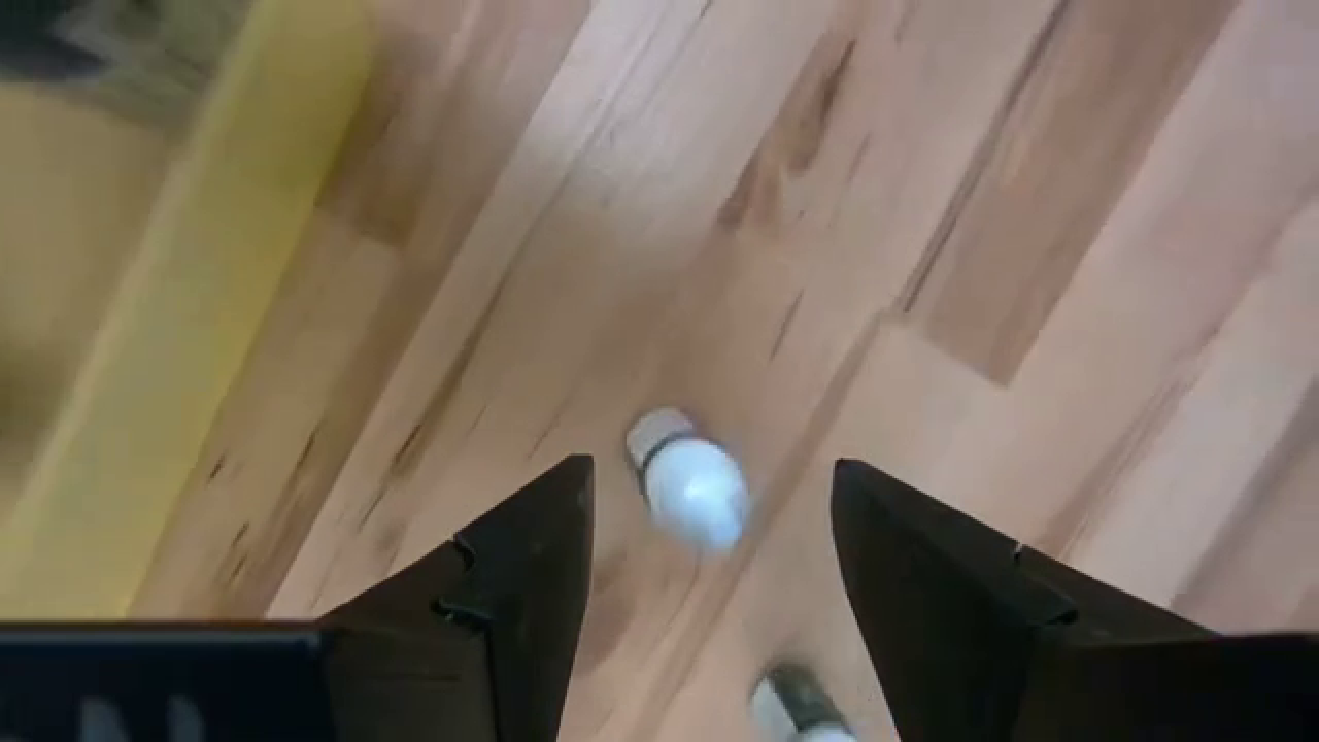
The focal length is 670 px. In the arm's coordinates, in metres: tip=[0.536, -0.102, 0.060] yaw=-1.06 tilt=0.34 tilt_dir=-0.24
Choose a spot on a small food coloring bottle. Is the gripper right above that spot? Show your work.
Small food coloring bottle: pixel (687, 481)
Where the gripper would land: (716, 485)
Offset right in the picture ≈ -0.004 m
Offset up in the picture ≈ 0.000 m
Picture right, in the arm's axes = (cos(yaw), sin(yaw)) = (cos(-1.06), sin(-1.06)) = (0.489, -0.872)
Picture up, in the arm's axes = (-sin(yaw), cos(yaw)) = (0.872, 0.489)
Move = offset right × picture right + offset up × picture up = -0.004 × (0.489, -0.872) + 0.000 × (0.872, 0.489) = (-0.002, 0.003) m
Target = tip + move = (0.536, -0.102) + (-0.002, 0.003) = (0.534, -0.099) m
Distance to move = √((-0.002)² + 0.003²) = 0.004 m
Lined up (within 0.02 m)? 0.004 < 0.02, so yes
